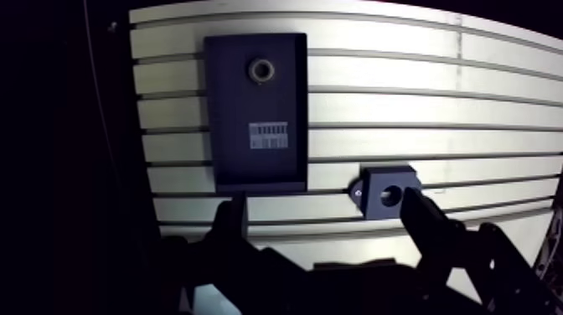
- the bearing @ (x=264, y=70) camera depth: 39.8 cm.
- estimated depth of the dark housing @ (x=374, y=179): 43.6 cm.
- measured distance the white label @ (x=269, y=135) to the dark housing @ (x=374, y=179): 15.9 cm.
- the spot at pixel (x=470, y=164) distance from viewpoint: 45.8 cm.
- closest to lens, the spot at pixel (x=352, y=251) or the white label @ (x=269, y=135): The white label @ (x=269, y=135).
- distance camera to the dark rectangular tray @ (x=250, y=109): 41.8 cm.
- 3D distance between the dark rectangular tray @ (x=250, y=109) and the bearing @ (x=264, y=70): 5.4 cm.
